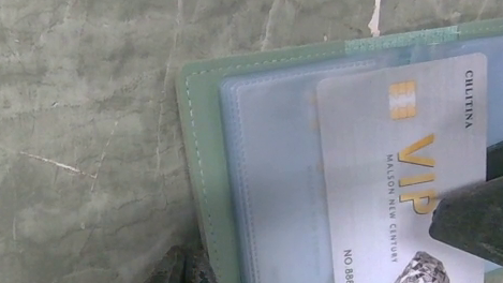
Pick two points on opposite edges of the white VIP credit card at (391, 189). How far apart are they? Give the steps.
Actual span ≈ 4.8 cm
Endpoints: (325, 196), (467, 183)
Span in the image = √((467 - 325)² + (196 - 183)²) = 143 px
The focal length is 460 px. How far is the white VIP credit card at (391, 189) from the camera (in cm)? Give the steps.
Depth = focal length · actual span / span in the image = 460 · 4.8 / 143 = 15.4 cm
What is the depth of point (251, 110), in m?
0.144
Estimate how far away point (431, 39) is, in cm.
15.8
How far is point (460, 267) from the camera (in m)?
0.163
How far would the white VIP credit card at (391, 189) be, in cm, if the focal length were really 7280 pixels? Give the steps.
Depth = focal length · actual span / span in the image = 7280 · 4.8 / 143 = 244.4 cm
